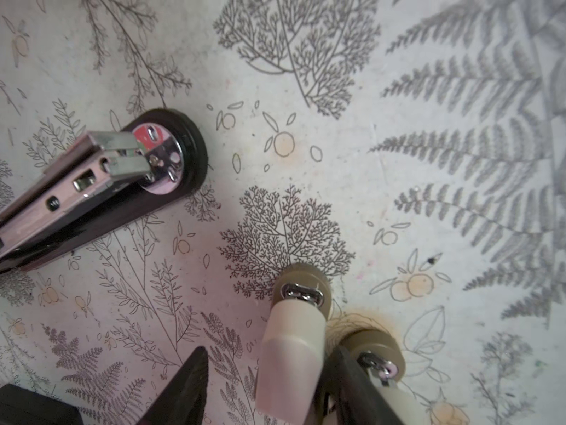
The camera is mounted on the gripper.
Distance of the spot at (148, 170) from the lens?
8.9 centimetres or so.
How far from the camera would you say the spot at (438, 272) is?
Roughly 10.2 centimetres from the viewpoint.
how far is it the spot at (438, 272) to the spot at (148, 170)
Close to 12.4 centimetres.
